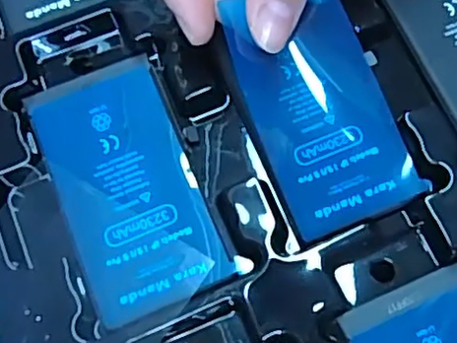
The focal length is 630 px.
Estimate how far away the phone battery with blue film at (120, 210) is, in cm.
20.0
